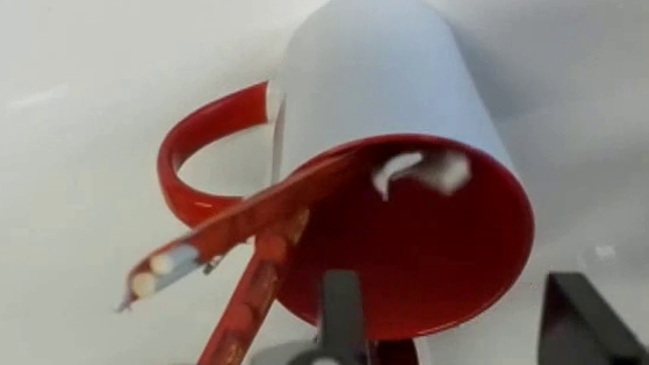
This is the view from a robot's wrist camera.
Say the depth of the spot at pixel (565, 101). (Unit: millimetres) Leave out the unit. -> 374
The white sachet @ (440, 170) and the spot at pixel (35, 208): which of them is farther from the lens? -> spot at pixel (35, 208)
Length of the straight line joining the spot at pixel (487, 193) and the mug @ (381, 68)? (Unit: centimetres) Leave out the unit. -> 5.6
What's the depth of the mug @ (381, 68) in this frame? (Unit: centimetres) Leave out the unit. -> 28.5
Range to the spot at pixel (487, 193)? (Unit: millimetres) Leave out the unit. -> 294
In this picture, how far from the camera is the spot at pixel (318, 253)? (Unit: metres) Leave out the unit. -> 0.306
